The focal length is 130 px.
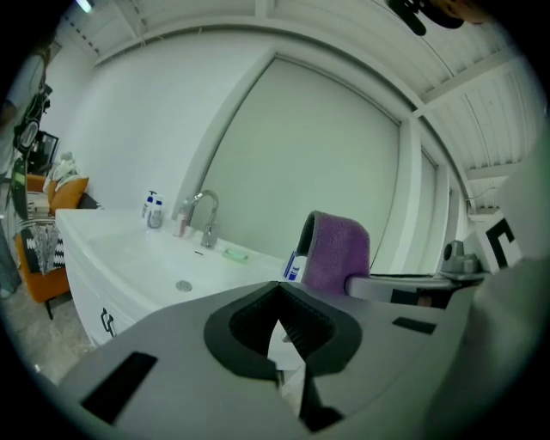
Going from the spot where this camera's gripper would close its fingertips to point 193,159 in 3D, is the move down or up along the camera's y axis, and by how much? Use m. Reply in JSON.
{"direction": "up", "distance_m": 0.387}

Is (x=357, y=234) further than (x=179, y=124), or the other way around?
(x=179, y=124)

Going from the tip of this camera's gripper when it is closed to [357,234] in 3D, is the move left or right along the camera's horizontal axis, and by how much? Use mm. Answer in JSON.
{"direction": "right", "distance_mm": 88}

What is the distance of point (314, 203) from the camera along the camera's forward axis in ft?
2.93

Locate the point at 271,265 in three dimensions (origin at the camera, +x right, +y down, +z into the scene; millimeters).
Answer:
(-23, 238, 639)

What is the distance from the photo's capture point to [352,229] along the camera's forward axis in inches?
5.55

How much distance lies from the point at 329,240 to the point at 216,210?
544mm

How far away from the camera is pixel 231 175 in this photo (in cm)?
80.8

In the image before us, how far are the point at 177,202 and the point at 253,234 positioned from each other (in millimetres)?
500

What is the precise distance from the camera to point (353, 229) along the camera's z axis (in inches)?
5.55

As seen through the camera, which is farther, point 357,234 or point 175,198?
point 175,198

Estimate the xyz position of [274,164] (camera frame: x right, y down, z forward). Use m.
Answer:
(-0.013, -0.367, 0.842)

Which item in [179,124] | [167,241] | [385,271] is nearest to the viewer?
[167,241]

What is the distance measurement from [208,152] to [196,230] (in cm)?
49.8

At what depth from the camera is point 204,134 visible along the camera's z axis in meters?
0.61

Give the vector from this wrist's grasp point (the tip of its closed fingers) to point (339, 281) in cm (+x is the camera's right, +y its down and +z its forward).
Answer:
(6.7, 2.1, 2.6)

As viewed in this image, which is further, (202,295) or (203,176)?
(203,176)

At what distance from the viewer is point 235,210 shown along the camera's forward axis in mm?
821

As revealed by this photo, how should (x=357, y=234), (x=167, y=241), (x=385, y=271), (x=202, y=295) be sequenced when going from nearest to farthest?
1. (x=357, y=234)
2. (x=202, y=295)
3. (x=167, y=241)
4. (x=385, y=271)

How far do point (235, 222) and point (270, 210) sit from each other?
23.9cm

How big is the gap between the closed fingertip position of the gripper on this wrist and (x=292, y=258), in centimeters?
47.2

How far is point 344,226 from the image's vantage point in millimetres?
141

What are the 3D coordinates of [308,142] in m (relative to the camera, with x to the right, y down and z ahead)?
(0.240, -0.566, 0.866)

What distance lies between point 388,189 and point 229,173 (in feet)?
4.50

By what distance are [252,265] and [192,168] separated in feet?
2.06

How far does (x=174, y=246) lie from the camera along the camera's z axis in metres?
0.49

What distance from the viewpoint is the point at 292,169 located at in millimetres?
860
